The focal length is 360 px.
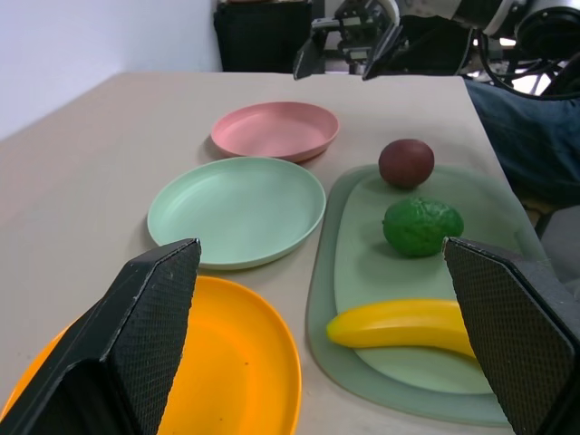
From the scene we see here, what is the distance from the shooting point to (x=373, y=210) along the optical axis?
0.387 metres

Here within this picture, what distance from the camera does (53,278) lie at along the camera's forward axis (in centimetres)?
33.9

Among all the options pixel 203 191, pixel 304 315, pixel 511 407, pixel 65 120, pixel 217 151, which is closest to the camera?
pixel 511 407

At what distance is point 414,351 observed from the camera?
0.254 m

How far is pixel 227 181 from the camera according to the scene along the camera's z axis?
17.49 inches

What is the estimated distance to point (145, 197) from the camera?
43.8cm

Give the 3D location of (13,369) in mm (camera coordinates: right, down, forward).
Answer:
(-209, 114, 265)

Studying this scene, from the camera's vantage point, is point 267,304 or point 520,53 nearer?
point 267,304

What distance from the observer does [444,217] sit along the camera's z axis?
1.006ft

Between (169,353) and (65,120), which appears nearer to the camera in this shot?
(169,353)

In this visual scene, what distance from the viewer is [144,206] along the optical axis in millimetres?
423

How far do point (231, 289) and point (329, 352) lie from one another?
93 millimetres

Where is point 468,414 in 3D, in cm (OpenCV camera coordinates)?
(11.3, 12.4, 22.2)

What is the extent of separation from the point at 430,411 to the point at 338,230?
0.606 feet

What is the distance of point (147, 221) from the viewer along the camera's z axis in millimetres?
401

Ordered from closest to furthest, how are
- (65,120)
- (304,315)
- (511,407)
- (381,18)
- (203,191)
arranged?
(511,407)
(304,315)
(381,18)
(203,191)
(65,120)

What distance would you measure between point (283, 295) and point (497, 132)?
0.750 meters

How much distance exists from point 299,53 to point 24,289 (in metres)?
0.382

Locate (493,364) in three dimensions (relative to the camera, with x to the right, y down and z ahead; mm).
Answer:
(45, 32, 77)

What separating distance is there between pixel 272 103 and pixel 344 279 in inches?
15.65

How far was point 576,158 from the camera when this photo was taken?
773 mm

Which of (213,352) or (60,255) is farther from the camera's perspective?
(60,255)
